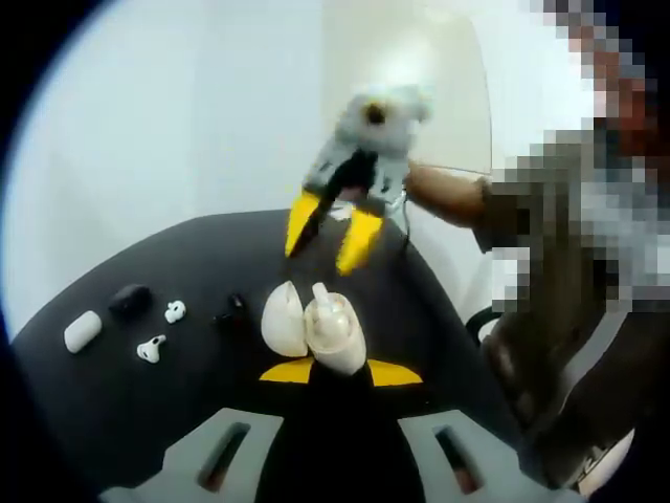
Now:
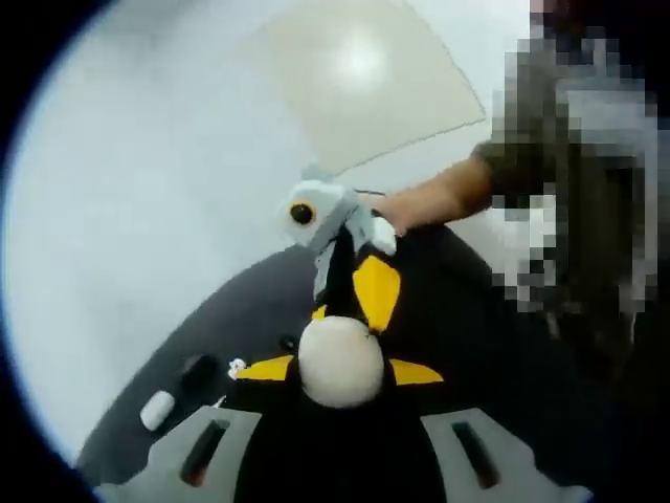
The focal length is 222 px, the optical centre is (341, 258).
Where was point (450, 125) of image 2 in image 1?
[452, 160]
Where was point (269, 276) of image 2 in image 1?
[228, 229]
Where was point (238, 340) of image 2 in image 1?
[180, 281]
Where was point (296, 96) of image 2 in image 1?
[326, 73]
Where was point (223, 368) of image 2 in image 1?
[161, 307]
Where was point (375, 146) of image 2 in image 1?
hidden
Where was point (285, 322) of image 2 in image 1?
[235, 278]
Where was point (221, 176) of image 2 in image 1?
[220, 117]
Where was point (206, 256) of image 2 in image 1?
[174, 189]
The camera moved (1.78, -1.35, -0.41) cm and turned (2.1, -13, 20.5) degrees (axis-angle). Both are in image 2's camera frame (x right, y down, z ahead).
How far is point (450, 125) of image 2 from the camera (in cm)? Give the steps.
Same point in image 1: (452, 160)
Lens distortion: too large to triangulate
Estimated depth ≈ 58.8 cm
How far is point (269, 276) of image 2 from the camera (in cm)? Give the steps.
Same point in image 1: (228, 229)
Lens distortion: too large to triangulate
Estimated depth ≈ 50.3 cm
